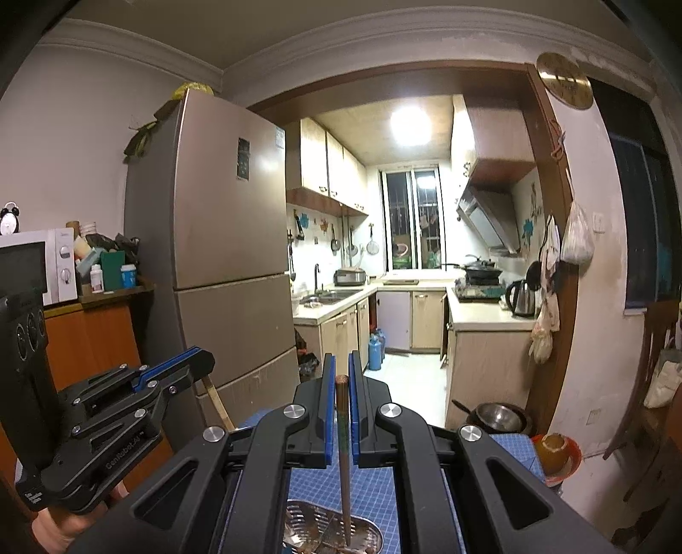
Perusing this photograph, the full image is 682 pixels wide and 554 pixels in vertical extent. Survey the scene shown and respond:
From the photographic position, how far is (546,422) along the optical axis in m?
0.893

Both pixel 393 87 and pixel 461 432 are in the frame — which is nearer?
pixel 461 432

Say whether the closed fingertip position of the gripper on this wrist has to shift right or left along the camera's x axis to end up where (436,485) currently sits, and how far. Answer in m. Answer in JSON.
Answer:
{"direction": "right", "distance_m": 0.022}

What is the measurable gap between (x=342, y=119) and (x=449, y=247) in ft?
6.494

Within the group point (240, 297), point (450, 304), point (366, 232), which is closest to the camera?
point (240, 297)

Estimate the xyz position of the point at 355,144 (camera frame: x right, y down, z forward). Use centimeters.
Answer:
(15.7, -150.7, 241.5)

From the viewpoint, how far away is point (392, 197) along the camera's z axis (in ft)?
10.478

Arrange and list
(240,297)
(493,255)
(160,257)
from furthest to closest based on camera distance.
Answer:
1. (493,255)
2. (240,297)
3. (160,257)

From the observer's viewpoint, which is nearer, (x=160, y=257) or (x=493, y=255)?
(x=160, y=257)

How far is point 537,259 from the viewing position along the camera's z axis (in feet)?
4.058

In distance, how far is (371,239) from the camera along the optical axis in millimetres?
3266

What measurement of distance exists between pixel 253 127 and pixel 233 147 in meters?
0.158

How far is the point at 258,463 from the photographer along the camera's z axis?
0.055 meters

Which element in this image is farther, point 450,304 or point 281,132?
point 450,304

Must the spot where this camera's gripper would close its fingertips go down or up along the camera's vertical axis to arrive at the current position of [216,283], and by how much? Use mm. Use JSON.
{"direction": "up", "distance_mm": 60}

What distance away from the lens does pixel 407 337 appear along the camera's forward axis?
9.321 ft

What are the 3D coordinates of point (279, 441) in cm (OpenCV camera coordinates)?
(-1.7, 4.3, 6.5)

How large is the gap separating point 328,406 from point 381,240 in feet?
10.717

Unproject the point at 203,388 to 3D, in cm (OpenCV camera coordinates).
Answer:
(-44.4, 32.0, 73.1)

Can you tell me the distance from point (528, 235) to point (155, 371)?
74.14 inches

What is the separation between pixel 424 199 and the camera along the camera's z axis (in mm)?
3081

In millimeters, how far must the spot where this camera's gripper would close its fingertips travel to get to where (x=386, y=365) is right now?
2671

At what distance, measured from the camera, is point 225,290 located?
82.4 centimetres

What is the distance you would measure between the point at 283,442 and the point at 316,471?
52.7 cm

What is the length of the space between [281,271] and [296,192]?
38.48 inches

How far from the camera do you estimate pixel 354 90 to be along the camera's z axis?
3.634 feet

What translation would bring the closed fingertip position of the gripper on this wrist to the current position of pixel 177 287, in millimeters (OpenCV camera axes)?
(-473, -44, 533)
